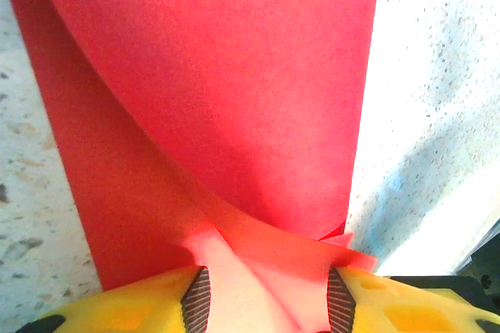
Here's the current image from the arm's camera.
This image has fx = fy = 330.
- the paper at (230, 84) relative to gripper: 0.4 in to the left, then 2.1 in up, then 0.4 in forward.
